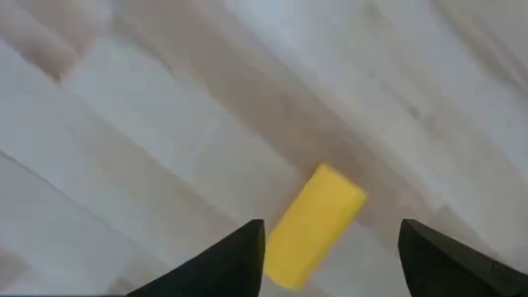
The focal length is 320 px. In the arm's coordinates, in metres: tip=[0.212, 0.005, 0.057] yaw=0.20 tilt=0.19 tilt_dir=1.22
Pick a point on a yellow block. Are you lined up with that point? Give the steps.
Yellow block: pixel (313, 226)
Spot straight below the gripper: (316, 198)
Error right in the image ≈ -0.002 m
Error up in the image ≈ -0.014 m
Image right, in the arm's axes = (cos(yaw), sin(yaw)) = (cos(0.20), sin(0.20)) = (0.980, 0.199)
Image up, in the arm's axes = (-sin(yaw), cos(yaw)) = (-0.199, 0.980)
Move = error right * image right + error up * image up = -0.002 * (0.980, 0.199) + (-0.014) * (-0.199, 0.980) = (0.001, -0.014) m
Goal = tip + move = (0.212, 0.005) + (0.001, -0.014) = (0.213, -0.009) m
Distance to move = sqrt(0.001^2 + (-0.014)^2) = 0.014 m
Lined up (within 0.02 m)? 0.014 < 0.02, so yes
